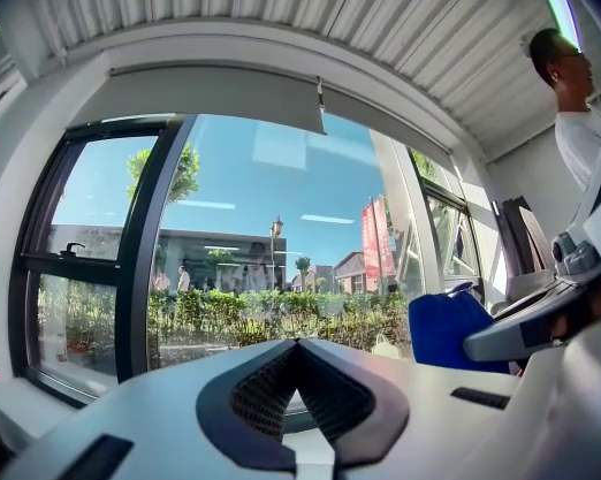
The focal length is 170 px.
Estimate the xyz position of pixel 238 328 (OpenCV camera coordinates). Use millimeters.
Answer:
(-270, 387, 678)

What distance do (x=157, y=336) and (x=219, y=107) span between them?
45.54 inches

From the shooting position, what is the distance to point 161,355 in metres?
0.53

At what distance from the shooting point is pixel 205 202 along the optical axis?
791 mm

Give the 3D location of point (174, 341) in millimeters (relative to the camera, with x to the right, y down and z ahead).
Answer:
(-538, 424, 566)

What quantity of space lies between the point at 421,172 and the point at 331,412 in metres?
1.89

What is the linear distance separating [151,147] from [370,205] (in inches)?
53.89

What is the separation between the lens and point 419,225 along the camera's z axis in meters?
1.21

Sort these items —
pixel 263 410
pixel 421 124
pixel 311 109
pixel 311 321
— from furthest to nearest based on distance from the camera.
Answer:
pixel 421 124 > pixel 311 109 > pixel 311 321 > pixel 263 410

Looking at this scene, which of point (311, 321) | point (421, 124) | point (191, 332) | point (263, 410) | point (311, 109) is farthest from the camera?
point (421, 124)

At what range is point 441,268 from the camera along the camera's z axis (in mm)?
1055

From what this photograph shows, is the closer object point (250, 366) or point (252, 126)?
point (250, 366)

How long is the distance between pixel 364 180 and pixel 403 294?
0.87m

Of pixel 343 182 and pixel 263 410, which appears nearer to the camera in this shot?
pixel 263 410

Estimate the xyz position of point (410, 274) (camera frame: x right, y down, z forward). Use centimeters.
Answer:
(80.9, 24.2, 114.4)

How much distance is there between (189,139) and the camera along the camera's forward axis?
852 mm

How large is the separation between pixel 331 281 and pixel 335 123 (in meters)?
1.32

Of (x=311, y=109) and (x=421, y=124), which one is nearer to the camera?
(x=311, y=109)

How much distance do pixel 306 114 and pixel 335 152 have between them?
36.8 centimetres

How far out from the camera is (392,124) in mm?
1265

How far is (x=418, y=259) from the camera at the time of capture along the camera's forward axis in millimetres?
1180

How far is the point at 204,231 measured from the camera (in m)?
0.75

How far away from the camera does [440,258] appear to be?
1.08 meters
